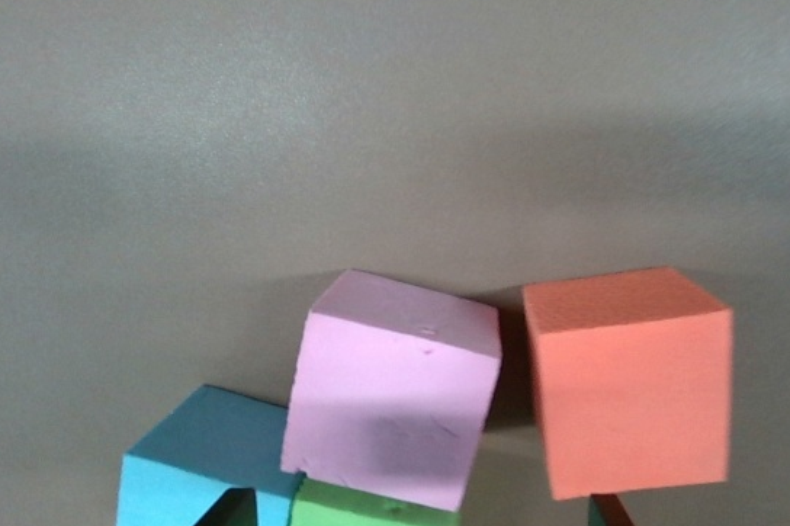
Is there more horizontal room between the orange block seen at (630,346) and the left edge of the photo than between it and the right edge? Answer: yes
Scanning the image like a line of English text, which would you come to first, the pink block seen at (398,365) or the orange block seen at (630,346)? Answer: the pink block
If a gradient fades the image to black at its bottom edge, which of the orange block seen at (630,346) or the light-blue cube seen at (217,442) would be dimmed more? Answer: the light-blue cube
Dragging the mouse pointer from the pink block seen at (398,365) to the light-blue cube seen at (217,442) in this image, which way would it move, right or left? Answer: left
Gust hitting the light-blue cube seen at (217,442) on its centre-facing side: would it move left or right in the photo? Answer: left
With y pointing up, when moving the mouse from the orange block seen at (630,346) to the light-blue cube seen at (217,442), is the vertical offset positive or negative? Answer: negative
